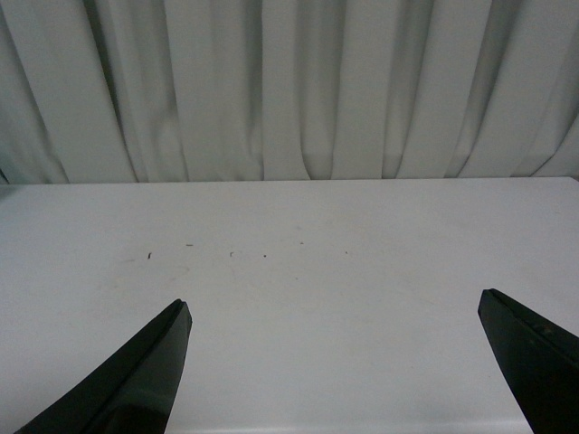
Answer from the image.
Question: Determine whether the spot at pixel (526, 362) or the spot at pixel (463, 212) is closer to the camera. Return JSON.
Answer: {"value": "spot at pixel (526, 362)"}

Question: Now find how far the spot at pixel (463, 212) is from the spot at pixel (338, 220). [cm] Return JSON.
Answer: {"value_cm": 23.2}

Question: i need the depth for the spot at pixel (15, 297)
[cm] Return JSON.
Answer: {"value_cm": 47.4}

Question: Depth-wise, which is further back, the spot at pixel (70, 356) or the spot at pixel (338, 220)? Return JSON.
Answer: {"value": "spot at pixel (338, 220)"}

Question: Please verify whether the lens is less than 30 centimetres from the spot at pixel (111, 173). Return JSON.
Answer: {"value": false}

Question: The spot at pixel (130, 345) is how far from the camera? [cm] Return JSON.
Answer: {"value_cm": 7.9}

